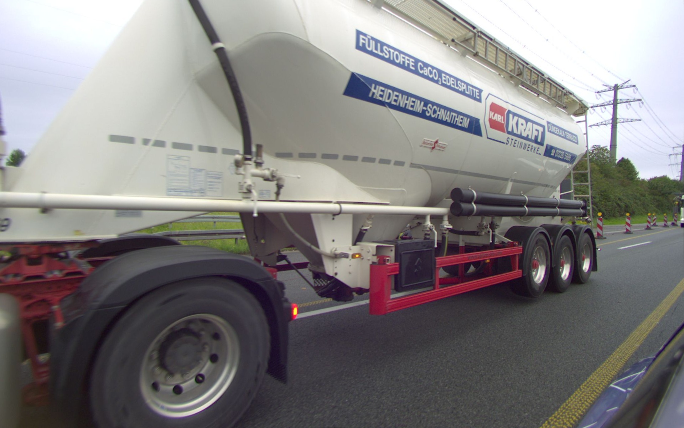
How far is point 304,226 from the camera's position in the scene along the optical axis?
4.08m

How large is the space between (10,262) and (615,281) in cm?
993

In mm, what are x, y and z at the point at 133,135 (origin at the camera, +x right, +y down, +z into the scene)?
(-1557, -545, 2701)

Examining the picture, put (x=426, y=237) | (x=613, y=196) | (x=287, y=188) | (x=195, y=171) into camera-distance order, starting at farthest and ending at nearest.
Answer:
(x=613, y=196)
(x=426, y=237)
(x=287, y=188)
(x=195, y=171)

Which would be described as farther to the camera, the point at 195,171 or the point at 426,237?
the point at 426,237

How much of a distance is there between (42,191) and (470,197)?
13.7 feet

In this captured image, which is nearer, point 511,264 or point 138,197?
point 138,197

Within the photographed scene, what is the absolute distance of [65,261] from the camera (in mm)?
2498

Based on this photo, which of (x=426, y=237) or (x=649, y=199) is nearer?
(x=426, y=237)

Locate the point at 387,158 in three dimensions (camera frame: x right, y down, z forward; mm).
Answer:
(495, -490, 3478)

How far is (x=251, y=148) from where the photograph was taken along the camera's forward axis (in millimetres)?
3276

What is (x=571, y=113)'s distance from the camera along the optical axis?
287 inches

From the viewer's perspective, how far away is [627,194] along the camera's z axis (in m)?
66.3

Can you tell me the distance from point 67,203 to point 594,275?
973 centimetres

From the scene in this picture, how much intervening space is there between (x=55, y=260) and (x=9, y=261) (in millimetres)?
822

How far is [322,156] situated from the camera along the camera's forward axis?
325cm

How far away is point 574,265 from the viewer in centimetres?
682

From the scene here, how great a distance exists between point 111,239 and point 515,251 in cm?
488

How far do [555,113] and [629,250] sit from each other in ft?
35.4

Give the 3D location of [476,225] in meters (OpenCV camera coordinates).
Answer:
(2.33, 0.26, 5.94)

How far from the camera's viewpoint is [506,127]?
188 inches

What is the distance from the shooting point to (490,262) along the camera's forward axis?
5.73 meters

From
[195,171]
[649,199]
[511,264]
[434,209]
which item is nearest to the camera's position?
[195,171]
